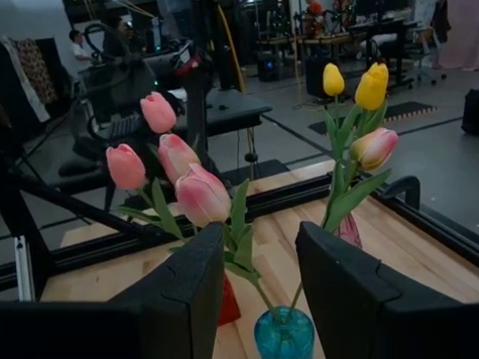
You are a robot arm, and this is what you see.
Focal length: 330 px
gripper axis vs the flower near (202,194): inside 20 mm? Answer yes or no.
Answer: no
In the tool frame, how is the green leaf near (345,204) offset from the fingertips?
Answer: Move 96 mm right, 76 mm down and 187 mm forward.
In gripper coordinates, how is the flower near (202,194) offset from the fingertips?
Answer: The hand-frame displacement from the fingertips to the flower near (202,194) is 30 mm left, 27 mm down and 96 mm forward.
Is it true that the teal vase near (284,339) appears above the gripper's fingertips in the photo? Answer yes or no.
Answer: No.
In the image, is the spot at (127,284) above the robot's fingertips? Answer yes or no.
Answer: No.
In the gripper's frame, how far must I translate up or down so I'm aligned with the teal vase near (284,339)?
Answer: The up/down offset of the teal vase near (284,339) from the tool axis, in the tool frame, is 236 mm down.
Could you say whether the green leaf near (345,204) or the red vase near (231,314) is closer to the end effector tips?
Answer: My pick is the green leaf.
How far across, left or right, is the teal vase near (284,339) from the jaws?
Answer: I'd say 46 mm right.
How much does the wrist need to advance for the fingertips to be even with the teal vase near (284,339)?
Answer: Close to 177 mm.
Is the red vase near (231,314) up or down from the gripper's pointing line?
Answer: To aim directly at the red vase near (231,314), the end effector must shift, in its own frame, down.
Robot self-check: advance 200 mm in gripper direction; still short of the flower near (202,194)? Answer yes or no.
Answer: no
